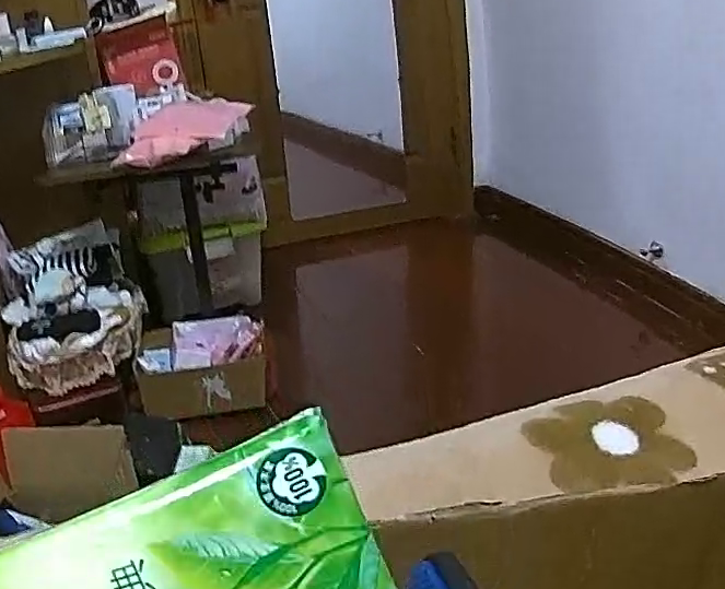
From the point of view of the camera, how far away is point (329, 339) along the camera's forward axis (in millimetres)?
1557

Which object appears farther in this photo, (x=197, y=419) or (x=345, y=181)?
(x=345, y=181)

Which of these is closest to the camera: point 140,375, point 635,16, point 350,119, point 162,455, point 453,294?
point 162,455

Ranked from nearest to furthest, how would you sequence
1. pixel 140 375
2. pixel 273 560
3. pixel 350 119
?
pixel 273 560
pixel 140 375
pixel 350 119

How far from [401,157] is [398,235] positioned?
9.91 inches

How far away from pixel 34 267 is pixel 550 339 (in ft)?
3.78

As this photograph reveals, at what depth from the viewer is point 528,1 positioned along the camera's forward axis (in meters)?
1.83

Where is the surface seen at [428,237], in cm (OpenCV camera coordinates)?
(21.1, -18.0, 213.7)

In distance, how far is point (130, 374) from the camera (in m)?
1.17

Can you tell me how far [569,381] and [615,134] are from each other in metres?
0.70

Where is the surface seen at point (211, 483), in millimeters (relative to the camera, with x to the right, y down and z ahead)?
(-24, 30, 104)

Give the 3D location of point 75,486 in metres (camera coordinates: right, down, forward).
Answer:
(-0.341, 0.232, 0.738)

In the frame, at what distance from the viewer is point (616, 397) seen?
47.3 centimetres

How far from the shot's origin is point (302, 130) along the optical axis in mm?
1985

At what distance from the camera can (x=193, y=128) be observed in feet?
3.47

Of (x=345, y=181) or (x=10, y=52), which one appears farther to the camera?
(x=345, y=181)

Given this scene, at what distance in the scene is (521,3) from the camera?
73.15 inches

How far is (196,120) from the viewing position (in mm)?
1075

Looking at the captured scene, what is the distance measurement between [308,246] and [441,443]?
1.67 metres

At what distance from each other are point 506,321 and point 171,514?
158.4cm

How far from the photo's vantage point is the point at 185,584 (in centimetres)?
9.7

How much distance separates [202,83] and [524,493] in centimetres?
159.5

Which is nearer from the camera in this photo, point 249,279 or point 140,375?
point 140,375
